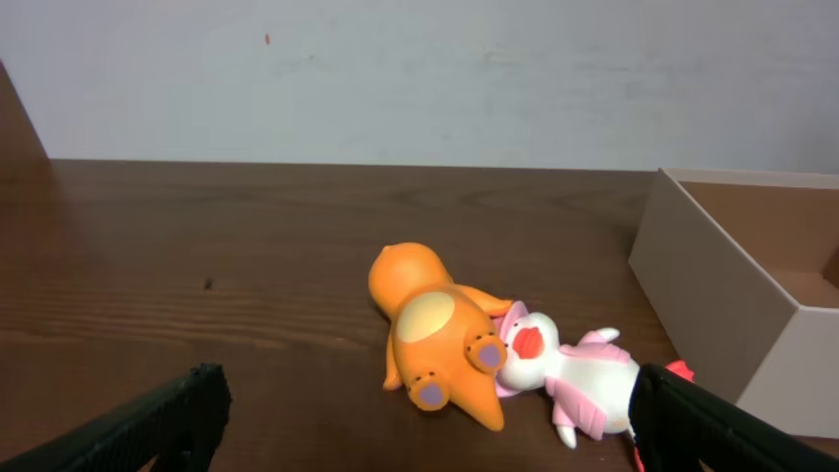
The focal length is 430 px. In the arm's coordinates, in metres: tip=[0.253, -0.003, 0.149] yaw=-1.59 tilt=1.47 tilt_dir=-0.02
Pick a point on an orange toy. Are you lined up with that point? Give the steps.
Orange toy: at (447, 352)
Spot straight below the gripper: below the picture
Gap right in the picture ≈ 0.017 m
Gap up in the picture ≈ 0.109 m
Picture right, in the arm's axes = (cos(yaw), sin(yaw)) = (cos(-1.59), sin(-1.59)) = (-0.019, -1.000)
Picture up, in the arm's axes = (-sin(yaw), cos(yaw)) = (1.000, -0.019)
Move = gap right * picture right + gap up * picture up = 0.017 * (-0.019, -1.000) + 0.109 * (1.000, -0.019) = (0.109, -0.019) m
Target = tip + move = (0.253, -0.003) + (0.109, -0.019) = (0.362, -0.022) m
Length of the move = sqrt(0.109^2 + (-0.019)^2) = 0.111 m
Lined up (within 0.02 m)? 0.111 >= 0.02, so no
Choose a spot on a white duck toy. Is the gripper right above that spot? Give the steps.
White duck toy: at (586, 373)
Spot straight below the gripper: below the picture
Gap right in the picture ≈ 0.103 m
Gap up in the picture ≈ 0.111 m
Picture right, in the arm's axes = (cos(yaw), sin(yaw)) = (cos(-1.59), sin(-1.59)) = (-0.019, -1.000)
Picture up, in the arm's axes = (-sin(yaw), cos(yaw)) = (1.000, -0.019)
Move = gap right * picture right + gap up * picture up = 0.103 * (-0.019, -1.000) + 0.111 * (1.000, -0.019) = (0.109, -0.105) m
Target = tip + move = (0.253, -0.003) + (0.109, -0.105) = (0.362, -0.108) m
Length of the move = sqrt(0.109^2 + (-0.105)^2) = 0.151 m
Lined up (within 0.02 m)? 0.151 >= 0.02, so no
